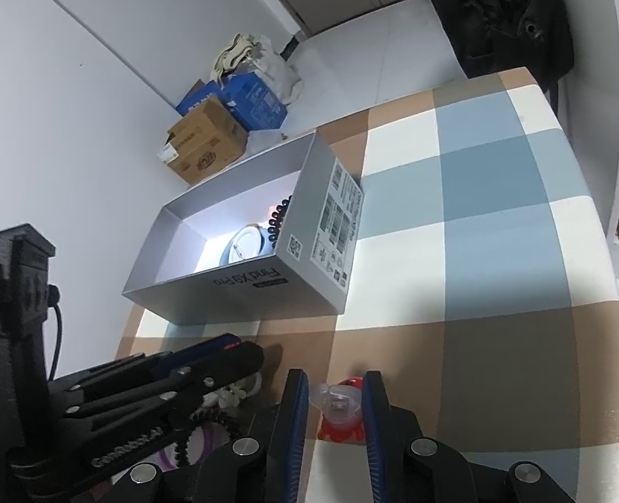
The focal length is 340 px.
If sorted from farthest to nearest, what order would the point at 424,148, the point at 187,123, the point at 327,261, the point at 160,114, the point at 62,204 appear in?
the point at 160,114
the point at 187,123
the point at 62,204
the point at 424,148
the point at 327,261

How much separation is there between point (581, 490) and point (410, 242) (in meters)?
0.16

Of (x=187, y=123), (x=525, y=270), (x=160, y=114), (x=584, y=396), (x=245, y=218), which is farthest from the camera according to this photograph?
(x=160, y=114)

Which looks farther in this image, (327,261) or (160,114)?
(160,114)

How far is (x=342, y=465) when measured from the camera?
0.14 metres

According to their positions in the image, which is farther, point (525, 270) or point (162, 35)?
point (162, 35)

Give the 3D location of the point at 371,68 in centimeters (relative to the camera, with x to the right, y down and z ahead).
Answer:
(25.8, -82.4, 135.1)

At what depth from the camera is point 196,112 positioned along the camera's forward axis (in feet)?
3.68

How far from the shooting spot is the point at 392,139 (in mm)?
261

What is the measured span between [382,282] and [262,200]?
5.05 inches

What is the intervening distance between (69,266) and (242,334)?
0.98m

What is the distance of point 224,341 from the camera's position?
197 millimetres

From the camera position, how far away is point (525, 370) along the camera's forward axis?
117 mm

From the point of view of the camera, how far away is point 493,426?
0.367ft

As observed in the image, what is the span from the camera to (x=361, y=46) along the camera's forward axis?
1585mm

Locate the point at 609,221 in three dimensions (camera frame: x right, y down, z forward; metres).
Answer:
(0.404, -0.056, 0.330)

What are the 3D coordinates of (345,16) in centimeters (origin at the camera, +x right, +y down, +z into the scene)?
(21.3, -171.5, 203.0)

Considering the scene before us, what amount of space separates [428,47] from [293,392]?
153.6 centimetres

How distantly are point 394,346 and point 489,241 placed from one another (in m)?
0.08

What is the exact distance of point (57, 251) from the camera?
86.4cm

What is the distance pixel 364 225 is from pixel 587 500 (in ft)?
0.66

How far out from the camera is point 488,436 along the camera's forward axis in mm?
111

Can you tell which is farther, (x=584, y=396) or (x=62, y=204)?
(x=62, y=204)
